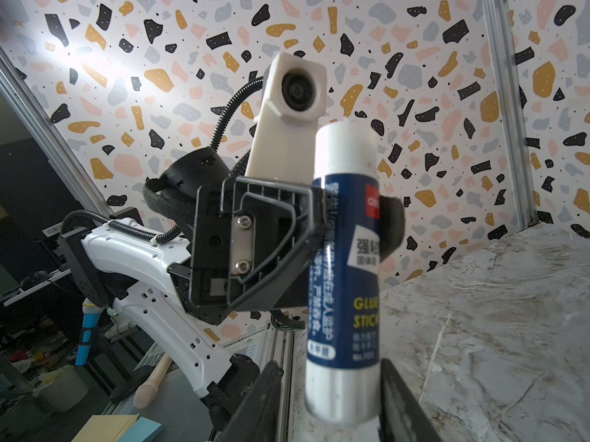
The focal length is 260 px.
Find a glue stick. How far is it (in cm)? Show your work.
Position in the image: (343, 277)
Edge pixels: (309, 272), (378, 273)
Span in pixels = sqrt((378 - 309)^2 + (273 - 272)^2) = 69 px
Actual span ≈ 2.3 cm
Depth = focal length * actual span / span in pixels = 260 * 2.3 / 69 = 8.7 cm
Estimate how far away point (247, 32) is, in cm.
58.6
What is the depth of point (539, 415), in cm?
33.8
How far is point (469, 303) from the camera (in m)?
0.54
